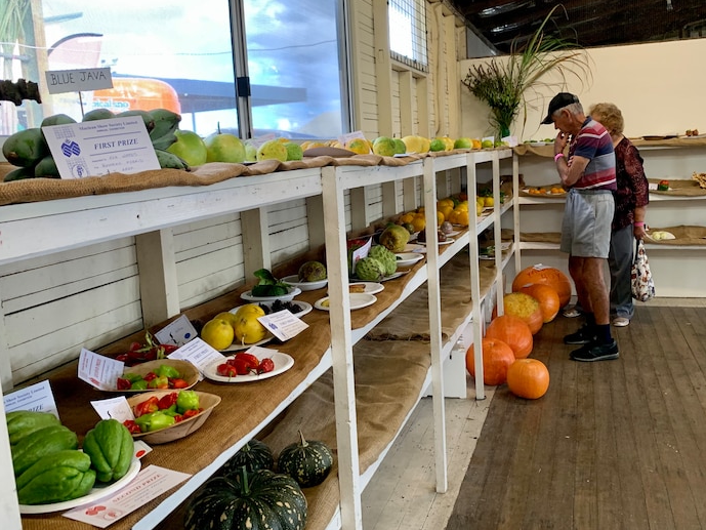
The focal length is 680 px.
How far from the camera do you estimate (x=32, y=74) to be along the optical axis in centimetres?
193

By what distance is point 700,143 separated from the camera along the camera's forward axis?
579 centimetres

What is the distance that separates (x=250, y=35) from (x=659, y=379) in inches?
125

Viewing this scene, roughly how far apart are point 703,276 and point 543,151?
1.97 metres

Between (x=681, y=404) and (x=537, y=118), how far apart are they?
3.78m

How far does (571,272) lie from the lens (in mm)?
4846

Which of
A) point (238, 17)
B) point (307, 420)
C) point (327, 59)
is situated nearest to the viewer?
point (307, 420)

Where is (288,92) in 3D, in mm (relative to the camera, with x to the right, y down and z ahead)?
(-328, -879, 3503)

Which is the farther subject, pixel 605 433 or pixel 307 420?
pixel 605 433

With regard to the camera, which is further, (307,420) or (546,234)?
(546,234)

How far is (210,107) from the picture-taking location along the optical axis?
2.80 meters

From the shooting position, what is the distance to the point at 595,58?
21.3 ft

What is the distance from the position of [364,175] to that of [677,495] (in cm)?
195

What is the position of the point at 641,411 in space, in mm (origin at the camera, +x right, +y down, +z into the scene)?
(1613, 818, 3724)

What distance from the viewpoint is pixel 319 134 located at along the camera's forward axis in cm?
391

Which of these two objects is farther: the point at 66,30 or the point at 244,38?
the point at 244,38

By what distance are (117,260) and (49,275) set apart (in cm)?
28

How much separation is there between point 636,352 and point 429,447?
2.14 m

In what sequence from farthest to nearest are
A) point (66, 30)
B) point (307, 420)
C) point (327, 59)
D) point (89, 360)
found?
1. point (327, 59)
2. point (307, 420)
3. point (66, 30)
4. point (89, 360)

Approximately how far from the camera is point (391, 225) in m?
3.71

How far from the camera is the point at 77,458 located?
1.16 m

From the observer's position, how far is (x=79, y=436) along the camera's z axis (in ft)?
4.73

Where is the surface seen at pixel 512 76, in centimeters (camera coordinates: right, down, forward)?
(158, -187, 668)
